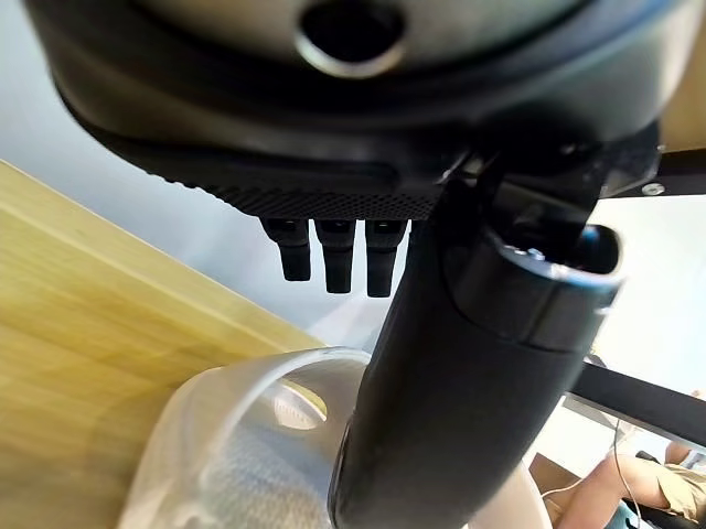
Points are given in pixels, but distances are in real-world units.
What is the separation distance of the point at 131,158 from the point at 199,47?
2.7 cm

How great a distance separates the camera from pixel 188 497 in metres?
0.107

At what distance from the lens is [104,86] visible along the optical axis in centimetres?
4.7

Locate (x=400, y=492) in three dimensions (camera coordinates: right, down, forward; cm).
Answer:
(0.8, 5.2, 8.1)

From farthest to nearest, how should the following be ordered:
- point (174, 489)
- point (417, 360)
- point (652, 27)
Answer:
point (174, 489)
point (417, 360)
point (652, 27)

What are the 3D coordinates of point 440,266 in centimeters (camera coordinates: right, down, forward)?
(1.2, -0.2, 5.6)

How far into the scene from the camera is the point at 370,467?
8.3 cm

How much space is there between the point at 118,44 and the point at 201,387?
0.472 ft

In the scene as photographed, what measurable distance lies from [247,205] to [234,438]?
16.1 cm

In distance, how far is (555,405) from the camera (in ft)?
0.208

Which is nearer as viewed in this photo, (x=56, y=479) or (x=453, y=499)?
(x=453, y=499)

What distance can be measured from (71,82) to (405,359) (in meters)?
0.068

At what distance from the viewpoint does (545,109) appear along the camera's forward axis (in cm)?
4.4

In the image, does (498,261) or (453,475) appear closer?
(498,261)

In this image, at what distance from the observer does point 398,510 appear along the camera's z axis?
3.29 inches

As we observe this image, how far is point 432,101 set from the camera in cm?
4.4

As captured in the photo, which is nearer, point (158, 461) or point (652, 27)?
point (652, 27)

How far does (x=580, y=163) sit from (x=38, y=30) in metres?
0.076

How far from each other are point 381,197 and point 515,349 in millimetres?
36

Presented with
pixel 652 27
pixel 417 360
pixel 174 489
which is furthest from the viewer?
pixel 174 489

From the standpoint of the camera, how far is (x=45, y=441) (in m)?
0.130

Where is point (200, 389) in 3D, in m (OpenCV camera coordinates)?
(-0.076, 0.052, 0.152)

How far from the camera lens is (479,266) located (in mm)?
51
